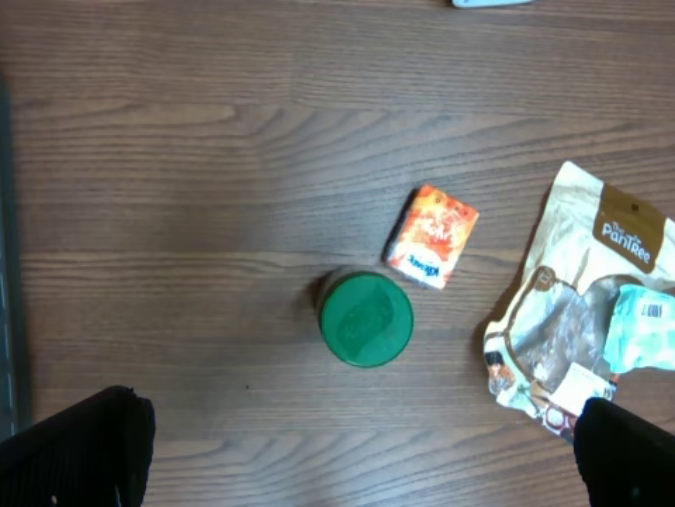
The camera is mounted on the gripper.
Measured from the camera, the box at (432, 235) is 372 millimeters away.
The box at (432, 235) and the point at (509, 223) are 87 millimeters apart.
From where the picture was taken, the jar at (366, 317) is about 317 millimeters away.
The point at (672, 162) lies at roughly 417 millimeters from the camera.
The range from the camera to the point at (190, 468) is 397 millimeters.
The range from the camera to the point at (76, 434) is 78 millimeters.
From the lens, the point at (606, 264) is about 386 millimeters away.
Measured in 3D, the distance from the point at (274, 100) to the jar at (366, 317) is 201 millimeters.
